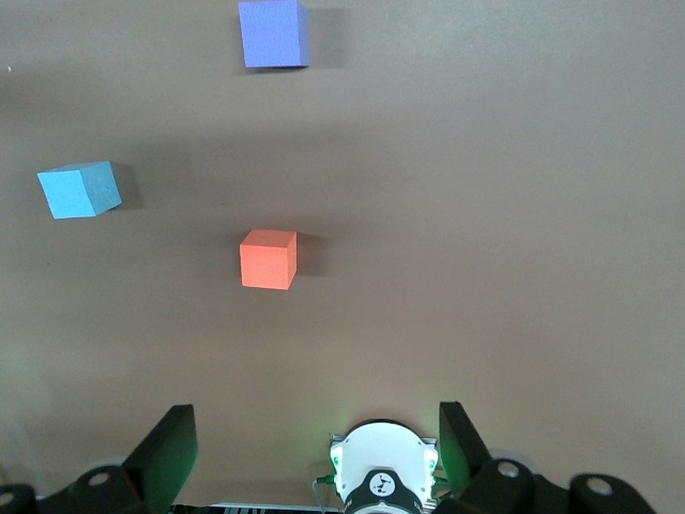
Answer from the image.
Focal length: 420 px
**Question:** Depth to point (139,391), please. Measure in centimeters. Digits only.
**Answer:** 73.3

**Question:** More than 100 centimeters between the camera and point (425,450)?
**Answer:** No

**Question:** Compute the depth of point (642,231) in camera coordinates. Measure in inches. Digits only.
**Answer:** 21.2

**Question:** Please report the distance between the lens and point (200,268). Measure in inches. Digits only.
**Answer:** 24.3

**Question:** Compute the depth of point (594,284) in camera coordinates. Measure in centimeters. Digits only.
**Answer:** 57.4

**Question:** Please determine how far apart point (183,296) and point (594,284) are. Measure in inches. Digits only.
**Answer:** 23.7

